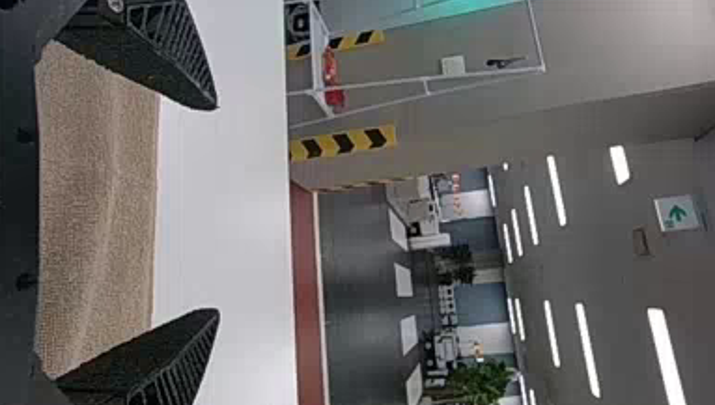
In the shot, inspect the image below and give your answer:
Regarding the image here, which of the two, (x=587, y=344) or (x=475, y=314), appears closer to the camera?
(x=587, y=344)

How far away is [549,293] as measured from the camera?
779.6 centimetres

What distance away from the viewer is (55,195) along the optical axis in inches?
10.12

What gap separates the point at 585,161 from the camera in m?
4.794

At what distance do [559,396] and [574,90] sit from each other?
801.1cm

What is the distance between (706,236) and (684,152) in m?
0.598

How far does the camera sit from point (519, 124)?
2193 mm

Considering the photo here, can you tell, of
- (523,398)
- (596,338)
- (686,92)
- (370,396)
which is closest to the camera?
(686,92)

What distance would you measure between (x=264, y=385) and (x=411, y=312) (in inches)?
300.40

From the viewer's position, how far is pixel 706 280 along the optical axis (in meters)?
2.636

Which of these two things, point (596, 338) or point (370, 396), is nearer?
point (370, 396)

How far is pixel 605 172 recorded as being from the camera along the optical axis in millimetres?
4185

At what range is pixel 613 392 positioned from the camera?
478.1cm

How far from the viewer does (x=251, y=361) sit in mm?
471

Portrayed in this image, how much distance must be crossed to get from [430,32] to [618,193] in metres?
2.859

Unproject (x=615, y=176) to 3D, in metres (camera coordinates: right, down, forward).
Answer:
(2.622, -0.267, 3.972)

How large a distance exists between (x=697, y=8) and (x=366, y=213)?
383.7 centimetres

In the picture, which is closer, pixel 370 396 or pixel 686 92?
pixel 686 92

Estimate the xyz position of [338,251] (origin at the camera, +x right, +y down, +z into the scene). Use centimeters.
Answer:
(-17.2, 46.4, 388.9)

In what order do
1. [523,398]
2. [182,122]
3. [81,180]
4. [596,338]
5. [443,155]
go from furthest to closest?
[523,398]
[596,338]
[443,155]
[182,122]
[81,180]

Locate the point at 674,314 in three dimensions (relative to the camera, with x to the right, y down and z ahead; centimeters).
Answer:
(255.9, 90.3, 310.1)

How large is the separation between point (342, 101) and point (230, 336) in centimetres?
197.4

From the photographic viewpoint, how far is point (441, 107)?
2.200 meters
